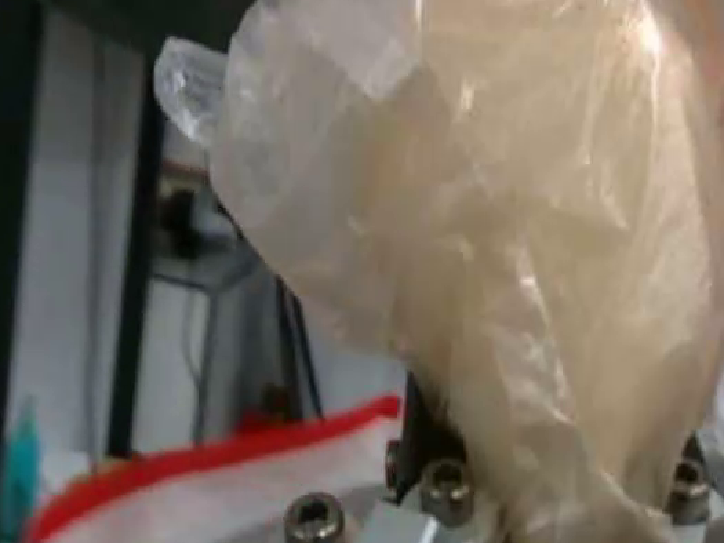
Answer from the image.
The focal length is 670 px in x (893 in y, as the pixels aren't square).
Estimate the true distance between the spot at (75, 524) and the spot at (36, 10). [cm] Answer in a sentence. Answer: As the crow flies, the spot at (75, 524) to the spot at (36, 10) is 69.5 cm.
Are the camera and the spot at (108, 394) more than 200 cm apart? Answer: No.
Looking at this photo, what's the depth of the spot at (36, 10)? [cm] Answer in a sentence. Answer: The spot at (36, 10) is at a depth of 78.5 cm.
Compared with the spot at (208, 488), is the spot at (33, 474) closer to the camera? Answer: No.
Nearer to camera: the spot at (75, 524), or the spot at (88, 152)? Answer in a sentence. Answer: For the spot at (75, 524) versus the spot at (88, 152), closer to the camera is the spot at (75, 524).
